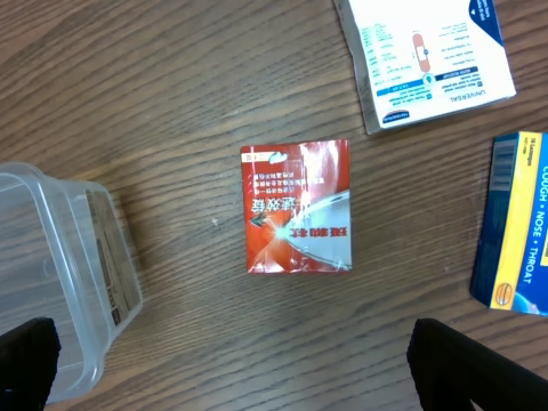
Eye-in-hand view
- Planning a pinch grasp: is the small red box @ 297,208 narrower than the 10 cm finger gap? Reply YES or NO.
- YES.
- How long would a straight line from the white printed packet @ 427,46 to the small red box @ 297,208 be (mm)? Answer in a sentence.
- The distance of the white printed packet @ 427,46 from the small red box @ 297,208 is about 124 mm.
